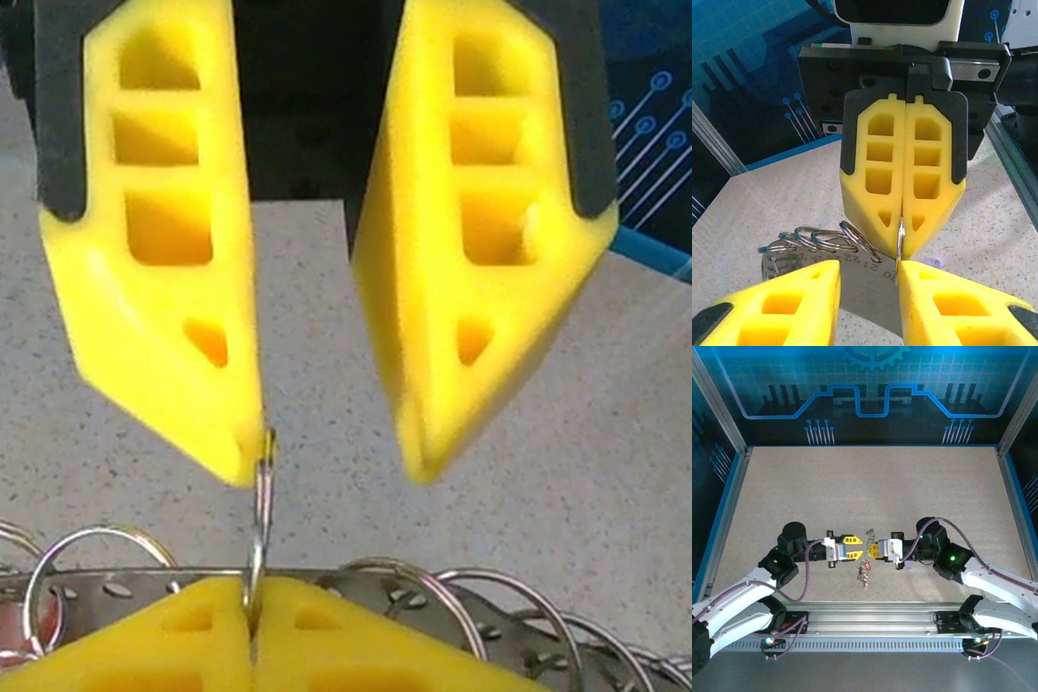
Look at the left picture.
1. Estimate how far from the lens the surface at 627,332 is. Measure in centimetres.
I'd say 66.9 centimetres.
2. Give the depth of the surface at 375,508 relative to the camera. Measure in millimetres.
404 millimetres or so.
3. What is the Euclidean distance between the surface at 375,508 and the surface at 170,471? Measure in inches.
Somewhere around 4.2 inches.
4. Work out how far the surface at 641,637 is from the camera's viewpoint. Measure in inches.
That's 17.3 inches.
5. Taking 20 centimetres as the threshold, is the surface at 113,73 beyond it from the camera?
no
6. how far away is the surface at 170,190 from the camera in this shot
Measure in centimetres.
Its depth is about 9.5 centimetres.
